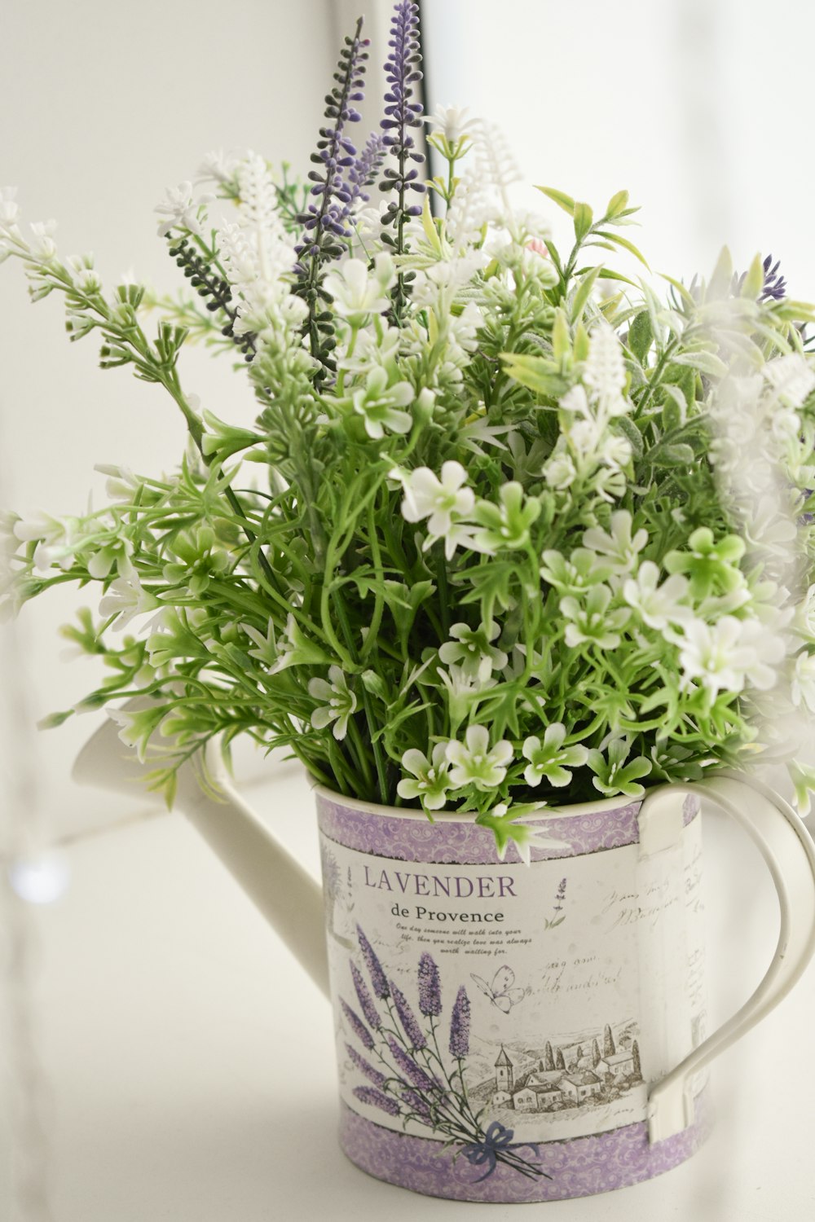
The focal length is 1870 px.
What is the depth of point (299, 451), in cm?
48.7
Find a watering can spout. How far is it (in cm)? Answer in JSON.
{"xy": [226, 838], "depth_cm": 64.1}
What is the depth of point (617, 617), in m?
0.47
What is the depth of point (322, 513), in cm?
50.9
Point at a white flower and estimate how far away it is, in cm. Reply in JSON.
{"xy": [729, 654], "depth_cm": 45.1}
